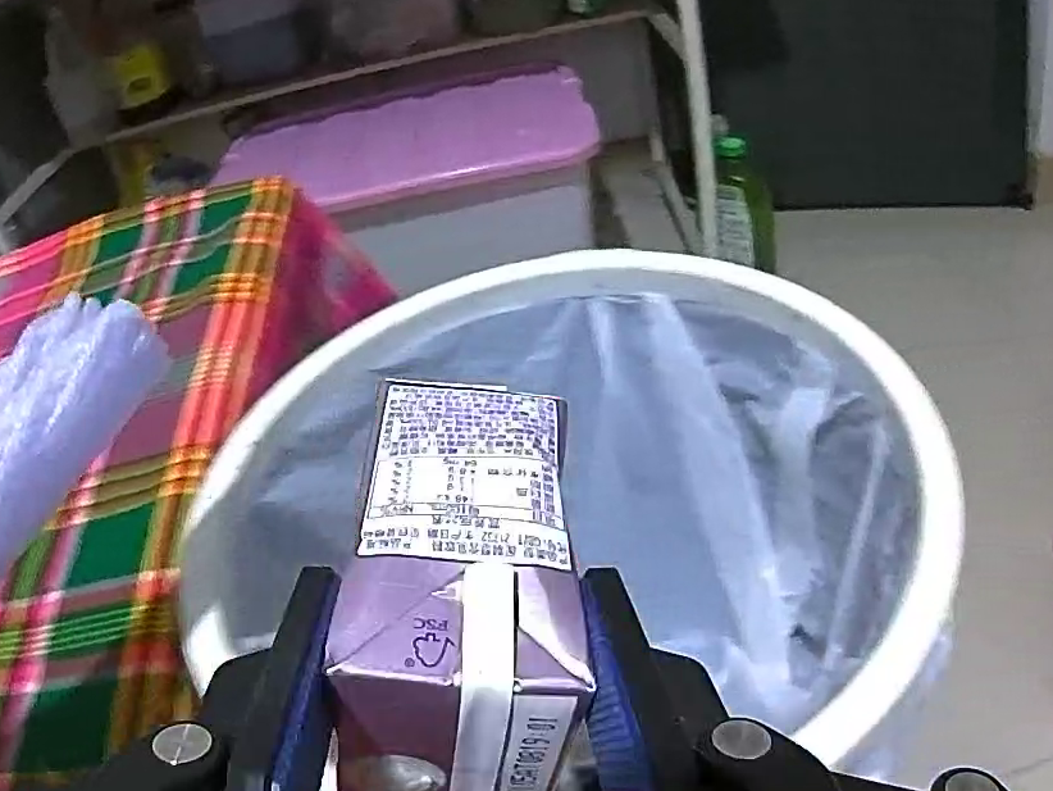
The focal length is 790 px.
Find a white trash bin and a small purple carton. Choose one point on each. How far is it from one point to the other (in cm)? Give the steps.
White trash bin: pixel (760, 463), depth ≈ 30.4 cm
Small purple carton: pixel (460, 671), depth ≈ 9.7 cm
Difference in the image plane ≈ 12.5 cm
Depth difference = 30.4 − 9.7 = 20.7 cm
Straight-line distance = √(difference in the image plane² + depth difference²) = √(12.5² + 20.7²) = 24.2 cm
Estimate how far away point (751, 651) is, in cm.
32.0
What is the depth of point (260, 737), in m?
0.079
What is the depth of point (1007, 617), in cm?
63.1
